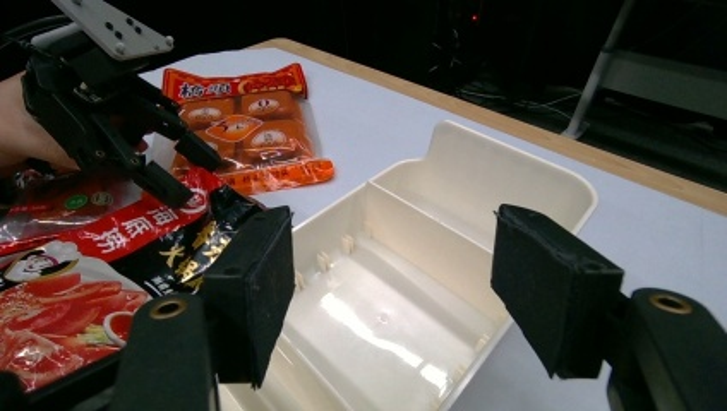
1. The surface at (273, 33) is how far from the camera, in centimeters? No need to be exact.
About 149 centimeters.
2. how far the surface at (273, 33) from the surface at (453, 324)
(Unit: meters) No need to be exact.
About 1.52 meters.
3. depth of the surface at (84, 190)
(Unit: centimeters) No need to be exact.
About 33 centimeters.
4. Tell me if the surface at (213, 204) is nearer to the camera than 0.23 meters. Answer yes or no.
No.
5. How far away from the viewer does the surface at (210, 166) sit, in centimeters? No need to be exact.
About 34 centimeters.
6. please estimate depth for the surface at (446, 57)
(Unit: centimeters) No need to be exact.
About 183 centimeters.
